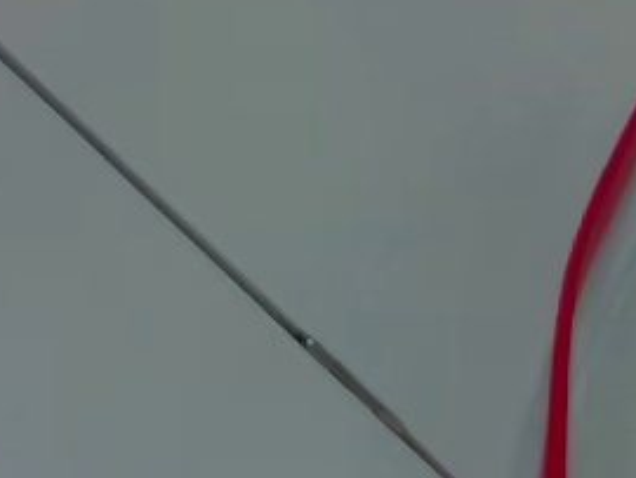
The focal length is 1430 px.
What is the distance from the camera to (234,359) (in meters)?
0.409

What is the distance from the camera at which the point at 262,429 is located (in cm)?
41.5

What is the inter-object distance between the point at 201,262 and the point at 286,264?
0.102 ft

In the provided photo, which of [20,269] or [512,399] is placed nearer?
[20,269]

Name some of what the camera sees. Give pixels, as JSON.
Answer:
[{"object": "zipper", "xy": [561, 389]}]

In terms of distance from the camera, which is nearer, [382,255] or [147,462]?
[147,462]

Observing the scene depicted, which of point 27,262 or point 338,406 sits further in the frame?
point 338,406

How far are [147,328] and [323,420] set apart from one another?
69 millimetres

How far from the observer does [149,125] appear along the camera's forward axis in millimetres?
393

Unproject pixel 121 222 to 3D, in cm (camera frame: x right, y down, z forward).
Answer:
(-5.3, -0.5, 38.6)

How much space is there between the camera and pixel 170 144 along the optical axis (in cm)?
39.8

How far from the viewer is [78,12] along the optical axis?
0.380 meters

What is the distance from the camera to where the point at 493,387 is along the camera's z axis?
47.8 cm

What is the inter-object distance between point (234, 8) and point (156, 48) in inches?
1.19

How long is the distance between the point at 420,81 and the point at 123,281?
12.9 cm

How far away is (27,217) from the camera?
368 mm

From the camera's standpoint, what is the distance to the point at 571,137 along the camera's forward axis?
50.8 cm

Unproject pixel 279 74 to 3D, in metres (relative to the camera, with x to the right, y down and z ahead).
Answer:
(-0.011, -0.048, 0.424)
